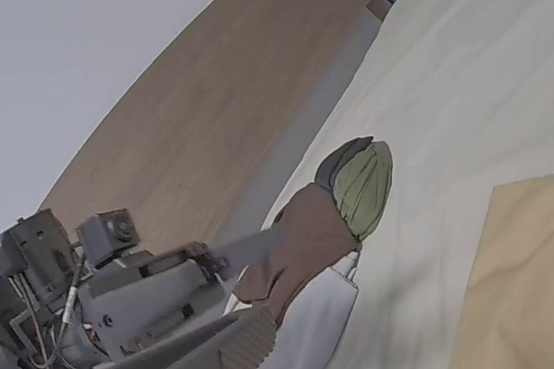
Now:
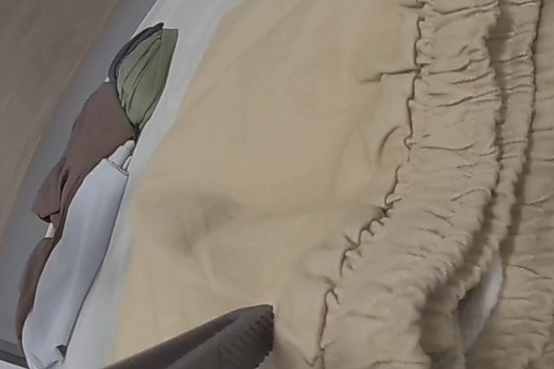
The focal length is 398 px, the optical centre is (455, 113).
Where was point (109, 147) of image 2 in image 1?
[332, 255]
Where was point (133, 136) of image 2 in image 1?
[356, 247]
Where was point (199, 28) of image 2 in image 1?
[421, 154]
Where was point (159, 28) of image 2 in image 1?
[369, 140]
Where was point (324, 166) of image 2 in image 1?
out of view
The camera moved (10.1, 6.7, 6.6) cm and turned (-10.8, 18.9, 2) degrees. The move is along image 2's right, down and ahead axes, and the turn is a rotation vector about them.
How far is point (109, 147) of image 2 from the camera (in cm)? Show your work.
In image 1: (332, 255)
Lens distortion: too large to triangulate
Estimated depth ≈ 39.0 cm
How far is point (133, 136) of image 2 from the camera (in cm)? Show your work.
In image 1: (356, 247)
Lens distortion: too large to triangulate
Estimated depth ≈ 40.5 cm
